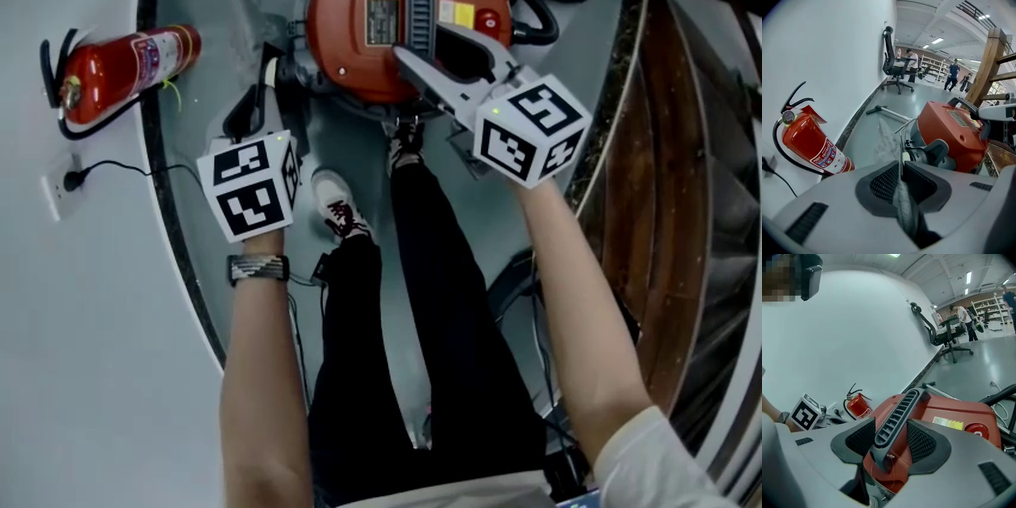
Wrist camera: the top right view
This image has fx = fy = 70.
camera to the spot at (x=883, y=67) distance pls Its depth is about 1161 mm.
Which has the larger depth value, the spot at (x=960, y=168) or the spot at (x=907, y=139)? It would be the spot at (x=907, y=139).
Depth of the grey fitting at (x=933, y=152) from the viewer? About 112 mm.
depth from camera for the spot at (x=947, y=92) About 2080 mm.
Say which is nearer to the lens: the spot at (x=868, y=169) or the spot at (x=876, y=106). The spot at (x=868, y=169) sits closer.
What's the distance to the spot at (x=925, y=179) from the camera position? 62 mm.
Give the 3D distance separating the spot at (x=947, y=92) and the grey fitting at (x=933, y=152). It's about 3136 mm.
